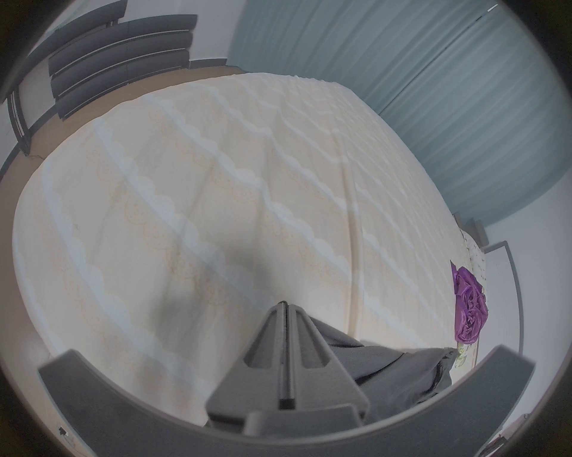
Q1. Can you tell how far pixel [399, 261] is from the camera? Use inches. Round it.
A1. That's 8 inches.

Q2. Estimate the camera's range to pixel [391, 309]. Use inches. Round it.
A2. Maybe 7 inches.

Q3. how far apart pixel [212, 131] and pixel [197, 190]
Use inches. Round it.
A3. 3 inches

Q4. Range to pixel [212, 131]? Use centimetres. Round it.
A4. It's about 15 centimetres away.

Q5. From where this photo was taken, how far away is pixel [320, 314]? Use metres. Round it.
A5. The camera is 0.13 metres from pixel [320, 314].

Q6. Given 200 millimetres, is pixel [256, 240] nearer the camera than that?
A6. yes

